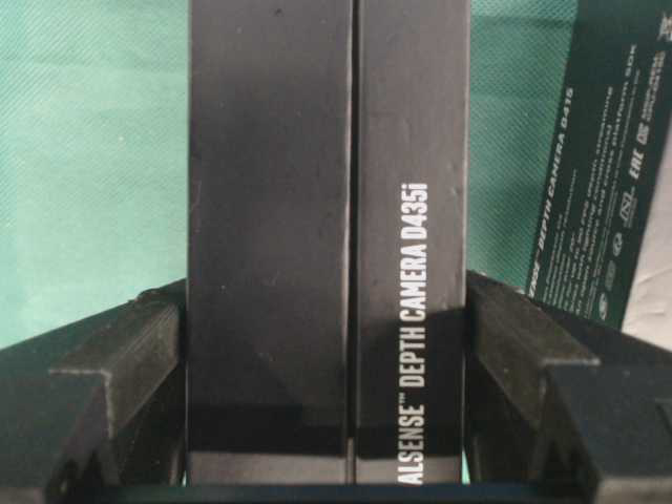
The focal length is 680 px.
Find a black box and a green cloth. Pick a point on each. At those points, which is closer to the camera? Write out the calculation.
Black box: pixel (269, 141), depth ≈ 12.5 cm
Green cloth: pixel (95, 123), depth ≈ 23.4 cm
Depths: 12.5 < 23.4
Answer: black box
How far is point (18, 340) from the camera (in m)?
0.27
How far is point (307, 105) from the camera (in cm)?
12.4
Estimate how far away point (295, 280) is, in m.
0.13
